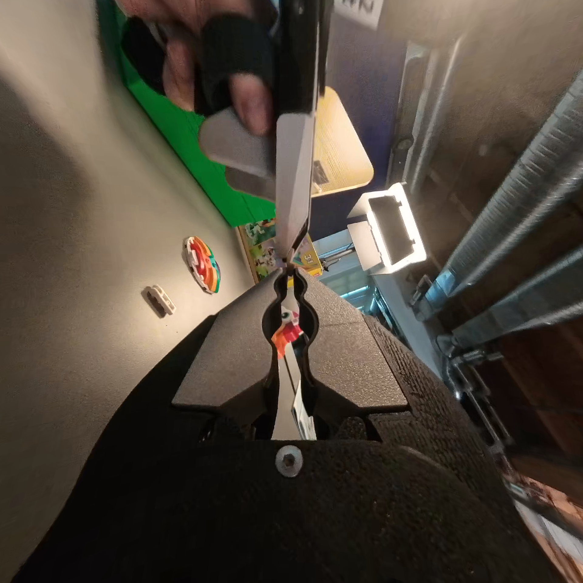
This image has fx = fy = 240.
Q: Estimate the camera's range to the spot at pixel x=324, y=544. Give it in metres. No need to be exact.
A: 0.04 m
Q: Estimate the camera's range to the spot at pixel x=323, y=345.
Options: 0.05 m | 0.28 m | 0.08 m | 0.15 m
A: 0.08 m
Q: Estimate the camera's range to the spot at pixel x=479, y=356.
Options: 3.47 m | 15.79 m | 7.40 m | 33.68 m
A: 3.47 m
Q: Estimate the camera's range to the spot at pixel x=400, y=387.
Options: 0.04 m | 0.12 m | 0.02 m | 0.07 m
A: 0.07 m
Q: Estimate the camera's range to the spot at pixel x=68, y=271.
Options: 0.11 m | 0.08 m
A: 0.11 m
